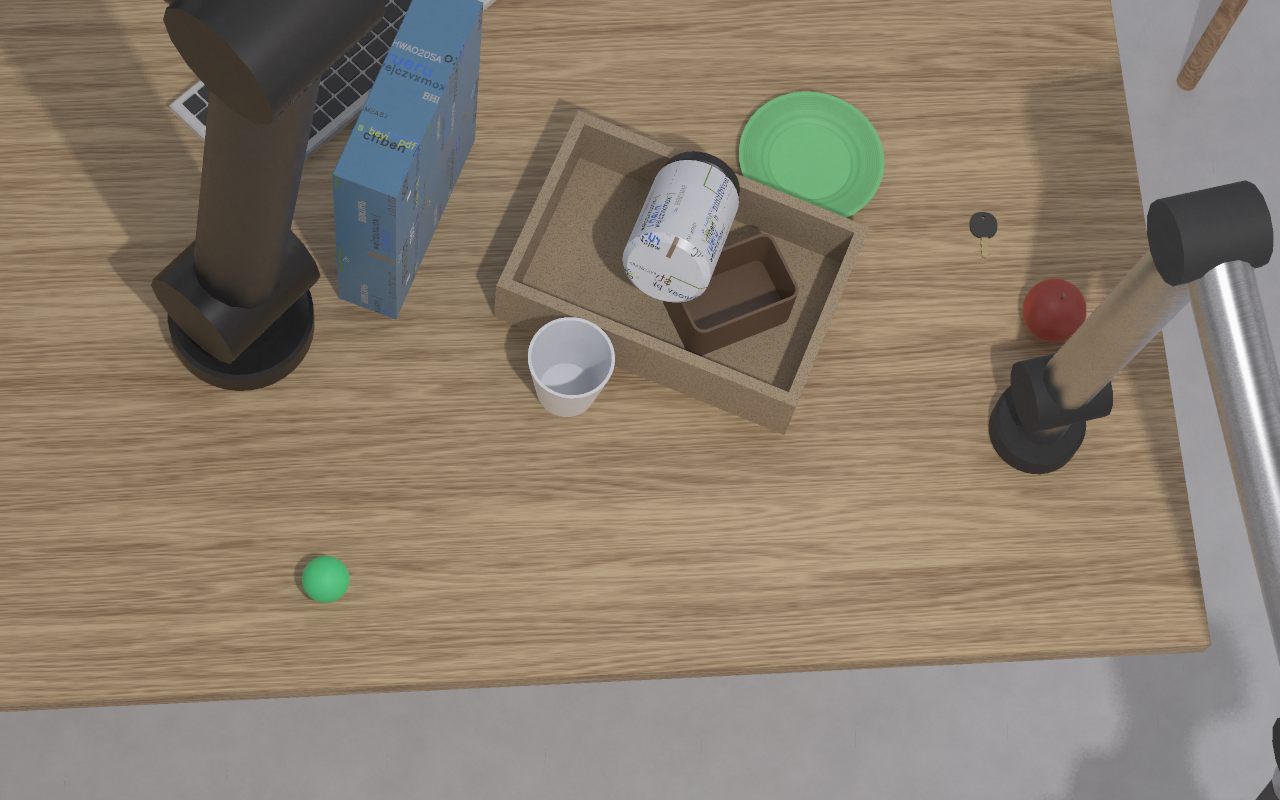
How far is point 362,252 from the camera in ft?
7.706

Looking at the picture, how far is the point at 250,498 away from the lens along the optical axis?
7.847 feet

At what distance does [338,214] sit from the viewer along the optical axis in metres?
2.291

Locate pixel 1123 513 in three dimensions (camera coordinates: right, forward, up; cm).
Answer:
(46.0, 246.2, -10.8)

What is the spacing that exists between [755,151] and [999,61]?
0.279 metres

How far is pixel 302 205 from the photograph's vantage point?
8.208 feet

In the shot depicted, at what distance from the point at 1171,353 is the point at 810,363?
3.646 ft

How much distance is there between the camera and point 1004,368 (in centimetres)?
250.5

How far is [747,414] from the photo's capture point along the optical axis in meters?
2.450

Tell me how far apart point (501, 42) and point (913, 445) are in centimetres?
57.7

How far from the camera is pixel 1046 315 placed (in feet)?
8.113

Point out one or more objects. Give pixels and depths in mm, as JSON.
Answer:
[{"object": "box", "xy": [406, 152], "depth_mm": 2231}, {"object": "bin", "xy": [737, 297], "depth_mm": 2501}]

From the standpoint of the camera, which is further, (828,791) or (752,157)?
(828,791)

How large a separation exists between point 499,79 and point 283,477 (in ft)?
1.526

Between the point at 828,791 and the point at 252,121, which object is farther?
the point at 828,791

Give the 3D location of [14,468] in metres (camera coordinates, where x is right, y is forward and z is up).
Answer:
(-0.575, 2.382, -0.063)

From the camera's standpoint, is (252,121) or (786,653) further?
(786,653)

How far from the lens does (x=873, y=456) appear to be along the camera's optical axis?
246.1cm
